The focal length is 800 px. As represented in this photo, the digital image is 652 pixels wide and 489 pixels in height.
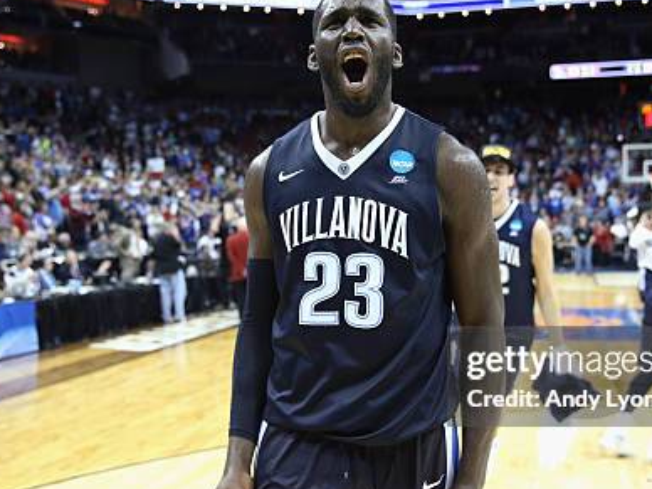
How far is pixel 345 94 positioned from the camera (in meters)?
1.78

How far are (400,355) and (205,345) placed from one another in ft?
29.9

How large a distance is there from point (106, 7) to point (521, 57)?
1460cm

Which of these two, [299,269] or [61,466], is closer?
[299,269]

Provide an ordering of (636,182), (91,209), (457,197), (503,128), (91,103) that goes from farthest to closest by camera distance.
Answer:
(503,128)
(91,103)
(636,182)
(91,209)
(457,197)

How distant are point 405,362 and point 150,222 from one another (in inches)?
490

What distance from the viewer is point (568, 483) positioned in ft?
16.3

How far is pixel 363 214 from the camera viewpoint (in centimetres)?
173

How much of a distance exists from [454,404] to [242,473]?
537 mm

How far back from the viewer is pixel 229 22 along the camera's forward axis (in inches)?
1157

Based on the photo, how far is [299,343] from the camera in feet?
5.78

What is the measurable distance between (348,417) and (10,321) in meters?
8.75

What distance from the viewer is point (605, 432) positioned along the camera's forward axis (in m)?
5.76

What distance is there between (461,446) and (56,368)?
8082 millimetres

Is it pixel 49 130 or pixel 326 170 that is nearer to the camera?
pixel 326 170

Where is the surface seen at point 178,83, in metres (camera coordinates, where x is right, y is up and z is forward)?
(-5.10, 5.60, 28.14)

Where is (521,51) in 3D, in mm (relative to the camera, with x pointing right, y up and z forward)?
(7075, 6976, 28833)

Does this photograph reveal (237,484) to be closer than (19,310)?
Yes

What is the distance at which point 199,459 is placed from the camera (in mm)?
5648

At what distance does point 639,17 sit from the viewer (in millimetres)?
28117

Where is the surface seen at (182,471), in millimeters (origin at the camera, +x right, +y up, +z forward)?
(-963, -1523, 5377)

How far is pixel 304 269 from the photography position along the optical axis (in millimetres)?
1772

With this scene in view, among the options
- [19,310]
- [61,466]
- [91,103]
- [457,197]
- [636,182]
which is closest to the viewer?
[457,197]
